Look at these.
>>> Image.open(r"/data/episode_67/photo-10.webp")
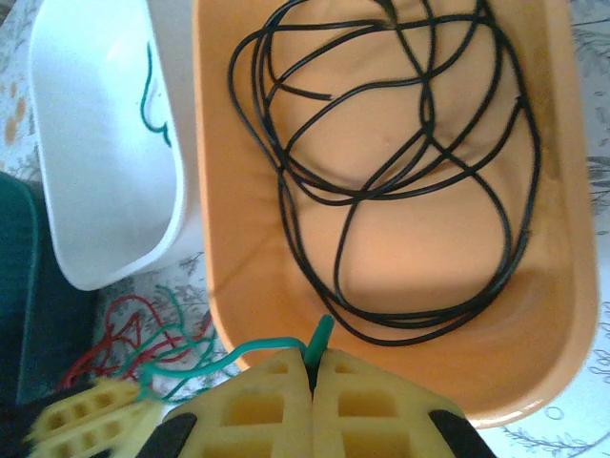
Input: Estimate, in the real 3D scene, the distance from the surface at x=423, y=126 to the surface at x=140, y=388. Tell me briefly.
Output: Roughly 225 mm.
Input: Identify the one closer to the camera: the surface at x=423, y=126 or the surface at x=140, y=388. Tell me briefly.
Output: Going with the surface at x=423, y=126.
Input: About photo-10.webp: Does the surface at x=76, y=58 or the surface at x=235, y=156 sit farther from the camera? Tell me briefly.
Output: Probably the surface at x=76, y=58.
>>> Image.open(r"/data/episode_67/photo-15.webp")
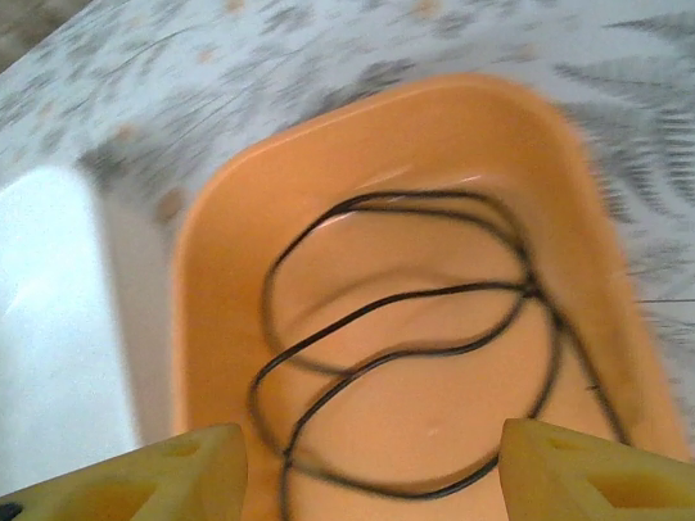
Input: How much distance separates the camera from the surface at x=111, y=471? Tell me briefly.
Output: 74 mm, roughly.
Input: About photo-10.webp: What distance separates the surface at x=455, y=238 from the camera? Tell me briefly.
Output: Its depth is about 186 mm.
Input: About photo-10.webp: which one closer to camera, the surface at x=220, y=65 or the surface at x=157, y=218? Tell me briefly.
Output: It's the surface at x=220, y=65.
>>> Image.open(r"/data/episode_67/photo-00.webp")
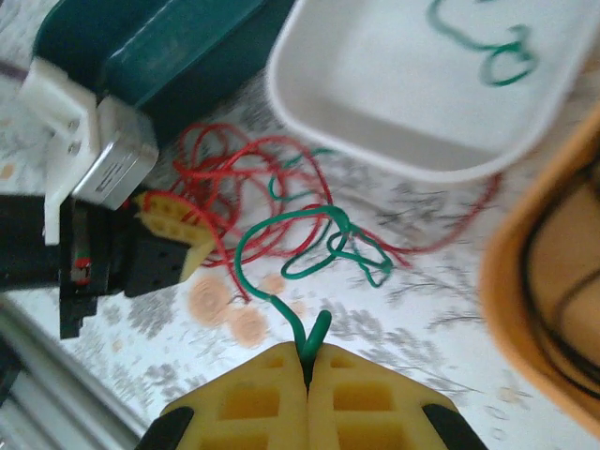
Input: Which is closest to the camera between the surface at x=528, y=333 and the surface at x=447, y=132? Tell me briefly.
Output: The surface at x=528, y=333 is nearer.
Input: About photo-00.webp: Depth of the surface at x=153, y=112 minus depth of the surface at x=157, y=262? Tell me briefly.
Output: by 53 mm
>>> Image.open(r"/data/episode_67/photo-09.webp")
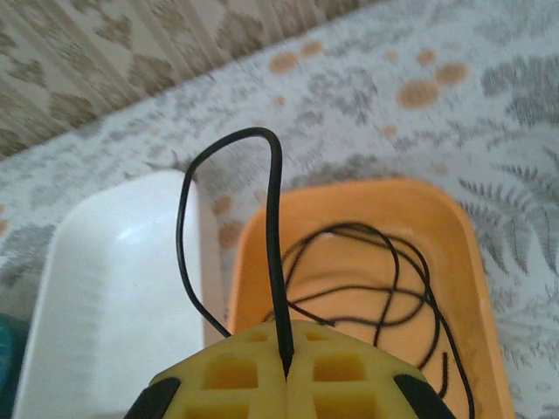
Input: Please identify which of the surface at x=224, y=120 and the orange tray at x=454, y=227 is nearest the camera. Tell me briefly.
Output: The orange tray at x=454, y=227 is nearer.
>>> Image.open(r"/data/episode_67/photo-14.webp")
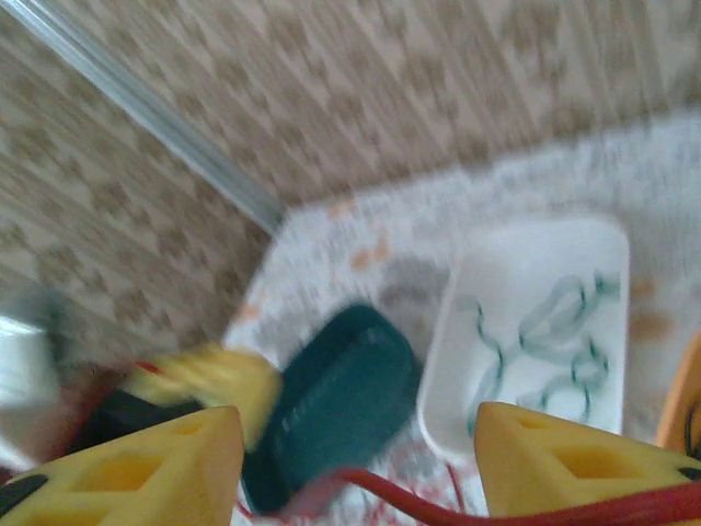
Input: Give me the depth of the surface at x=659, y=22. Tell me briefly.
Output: About 422 mm from the camera.
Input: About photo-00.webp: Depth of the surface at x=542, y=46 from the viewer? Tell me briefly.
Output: 234 mm from the camera.
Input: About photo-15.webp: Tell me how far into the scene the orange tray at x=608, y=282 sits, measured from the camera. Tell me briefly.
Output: Close to 142 mm.
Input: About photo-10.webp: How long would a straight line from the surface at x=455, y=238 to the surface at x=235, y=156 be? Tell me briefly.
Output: My estimate is 126 mm.
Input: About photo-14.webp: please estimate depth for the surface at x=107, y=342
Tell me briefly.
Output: About 729 mm from the camera.
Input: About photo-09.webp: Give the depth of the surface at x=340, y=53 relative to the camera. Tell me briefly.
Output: The camera is 418 mm from the surface at x=340, y=53.
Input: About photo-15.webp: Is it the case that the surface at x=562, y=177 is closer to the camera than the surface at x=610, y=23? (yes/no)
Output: yes
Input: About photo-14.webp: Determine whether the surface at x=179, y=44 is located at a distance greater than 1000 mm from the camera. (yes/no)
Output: no
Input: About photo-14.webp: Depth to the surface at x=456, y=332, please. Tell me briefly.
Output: I'd say 436 mm.
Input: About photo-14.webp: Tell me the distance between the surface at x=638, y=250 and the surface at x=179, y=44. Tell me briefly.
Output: I'd say 689 mm.
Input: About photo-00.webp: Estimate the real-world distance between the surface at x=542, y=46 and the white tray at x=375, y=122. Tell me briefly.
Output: The distance is about 114 mm.
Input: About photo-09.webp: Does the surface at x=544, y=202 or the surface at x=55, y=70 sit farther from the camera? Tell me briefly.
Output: Looks like the surface at x=55, y=70.
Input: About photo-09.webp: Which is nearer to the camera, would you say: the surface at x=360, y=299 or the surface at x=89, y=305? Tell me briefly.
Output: That would be the surface at x=360, y=299.
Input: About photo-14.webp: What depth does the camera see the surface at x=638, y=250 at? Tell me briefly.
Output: 413 mm or so.
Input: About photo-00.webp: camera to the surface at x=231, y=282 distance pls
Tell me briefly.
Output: I'd say 289 mm.
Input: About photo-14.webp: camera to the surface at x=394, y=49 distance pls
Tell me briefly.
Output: 547 mm or so.
